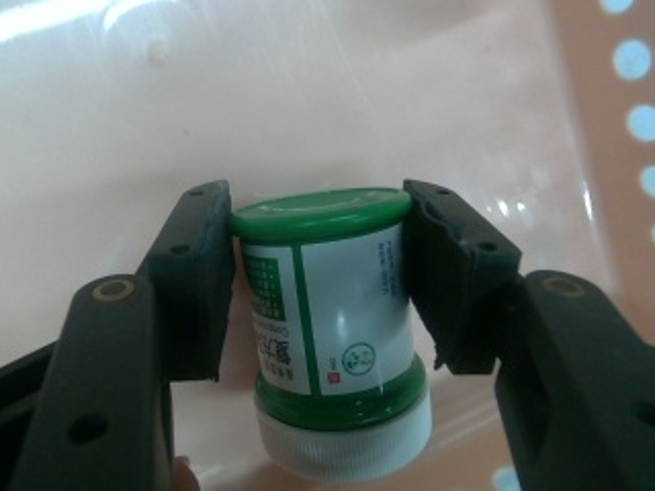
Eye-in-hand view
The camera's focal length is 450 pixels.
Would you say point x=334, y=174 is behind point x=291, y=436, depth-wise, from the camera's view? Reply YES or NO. YES
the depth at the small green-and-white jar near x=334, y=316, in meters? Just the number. 0.089
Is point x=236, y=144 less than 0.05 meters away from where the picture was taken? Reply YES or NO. NO
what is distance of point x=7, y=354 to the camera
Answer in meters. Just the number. 0.107
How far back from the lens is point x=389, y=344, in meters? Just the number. 0.095
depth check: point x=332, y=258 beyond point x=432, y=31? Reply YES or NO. NO
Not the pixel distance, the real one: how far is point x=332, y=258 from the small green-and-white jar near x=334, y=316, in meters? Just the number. 0.012
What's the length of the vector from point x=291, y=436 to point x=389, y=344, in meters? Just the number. 0.028
